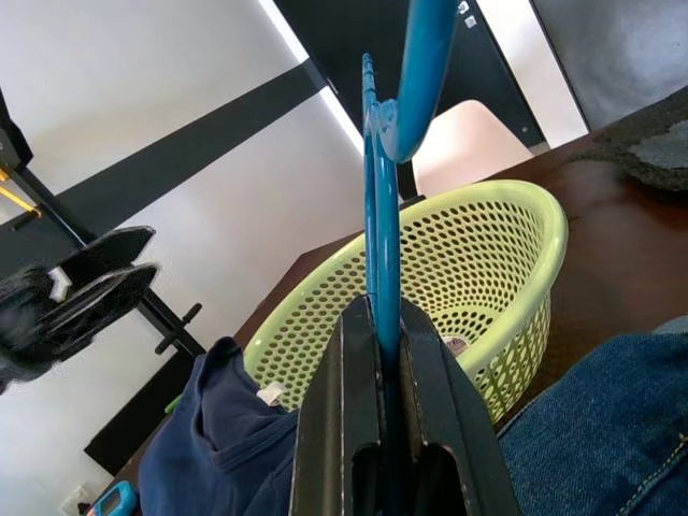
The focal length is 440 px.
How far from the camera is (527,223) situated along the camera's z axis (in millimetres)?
342

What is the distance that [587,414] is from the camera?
196 mm

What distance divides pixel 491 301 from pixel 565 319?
0.076 meters

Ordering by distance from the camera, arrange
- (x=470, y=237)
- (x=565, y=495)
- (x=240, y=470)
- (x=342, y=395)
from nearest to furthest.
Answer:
(x=342, y=395)
(x=565, y=495)
(x=240, y=470)
(x=470, y=237)

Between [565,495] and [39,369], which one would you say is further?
[39,369]

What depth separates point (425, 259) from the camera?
1.492 ft

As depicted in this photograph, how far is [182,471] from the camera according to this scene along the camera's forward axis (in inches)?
13.23

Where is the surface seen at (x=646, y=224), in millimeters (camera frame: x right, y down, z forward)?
(248, -23, 361)

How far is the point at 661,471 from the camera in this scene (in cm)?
17.0

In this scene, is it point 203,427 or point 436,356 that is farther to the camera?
point 203,427

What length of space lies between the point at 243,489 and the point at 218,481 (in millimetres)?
23

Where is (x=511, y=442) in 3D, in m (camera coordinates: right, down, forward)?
(0.076, 0.086, 0.199)

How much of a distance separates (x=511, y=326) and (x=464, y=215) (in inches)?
8.01

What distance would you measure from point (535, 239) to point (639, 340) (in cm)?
11.5

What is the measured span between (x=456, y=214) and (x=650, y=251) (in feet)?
0.521

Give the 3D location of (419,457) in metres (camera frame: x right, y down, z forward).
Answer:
(0.011, 0.030, 0.064)

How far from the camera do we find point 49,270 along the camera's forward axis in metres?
0.320

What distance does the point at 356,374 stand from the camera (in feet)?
0.245

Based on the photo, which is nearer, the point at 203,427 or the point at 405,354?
the point at 405,354

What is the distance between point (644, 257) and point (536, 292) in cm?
15.6

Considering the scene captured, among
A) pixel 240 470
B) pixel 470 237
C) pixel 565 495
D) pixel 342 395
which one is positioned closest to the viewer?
pixel 342 395

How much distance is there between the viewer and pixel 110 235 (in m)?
0.343

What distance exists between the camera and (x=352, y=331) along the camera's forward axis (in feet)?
0.277
